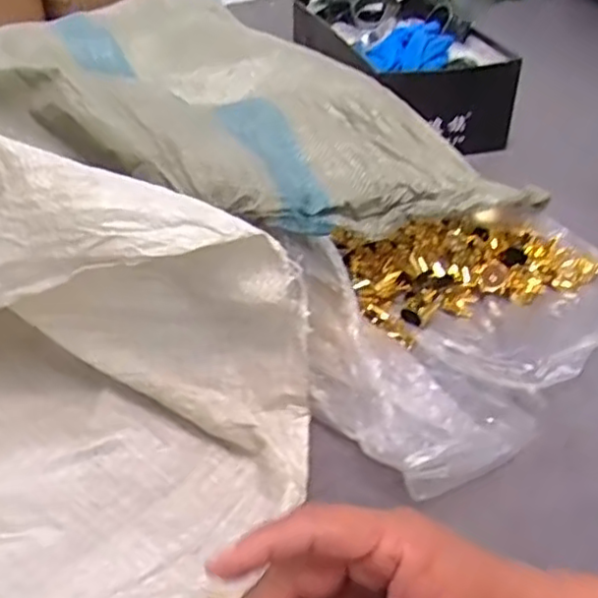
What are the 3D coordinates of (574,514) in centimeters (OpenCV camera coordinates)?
(18.3, 14.3, 44.8)

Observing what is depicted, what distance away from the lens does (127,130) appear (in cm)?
55.3

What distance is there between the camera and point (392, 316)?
58.3 cm

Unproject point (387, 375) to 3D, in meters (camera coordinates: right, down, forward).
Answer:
(0.062, 0.053, 0.474)

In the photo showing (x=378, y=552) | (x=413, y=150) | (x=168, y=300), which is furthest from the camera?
(x=413, y=150)

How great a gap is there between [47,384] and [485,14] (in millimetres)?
1408

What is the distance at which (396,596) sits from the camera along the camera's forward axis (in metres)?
0.27

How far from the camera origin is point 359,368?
457 mm

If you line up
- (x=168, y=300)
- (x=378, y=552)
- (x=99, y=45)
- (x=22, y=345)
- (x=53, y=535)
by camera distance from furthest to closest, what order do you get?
1. (x=99, y=45)
2. (x=22, y=345)
3. (x=168, y=300)
4. (x=53, y=535)
5. (x=378, y=552)

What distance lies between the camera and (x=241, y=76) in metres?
0.78

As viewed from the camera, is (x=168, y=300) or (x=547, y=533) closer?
(x=547, y=533)

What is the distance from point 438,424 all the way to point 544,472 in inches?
3.38

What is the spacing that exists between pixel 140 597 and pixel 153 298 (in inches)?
8.04

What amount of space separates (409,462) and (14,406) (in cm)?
28.9

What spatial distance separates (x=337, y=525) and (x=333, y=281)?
9.02 inches

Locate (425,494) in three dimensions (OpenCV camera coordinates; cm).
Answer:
(8.0, 12.4, 43.2)

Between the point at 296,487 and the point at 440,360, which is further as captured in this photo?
the point at 440,360

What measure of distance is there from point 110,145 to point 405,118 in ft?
1.01

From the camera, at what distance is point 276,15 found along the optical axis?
140.2 cm

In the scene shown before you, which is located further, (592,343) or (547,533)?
(592,343)

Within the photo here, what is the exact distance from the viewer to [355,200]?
533 mm

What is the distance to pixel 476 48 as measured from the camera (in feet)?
2.81

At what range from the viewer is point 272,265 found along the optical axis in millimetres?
446
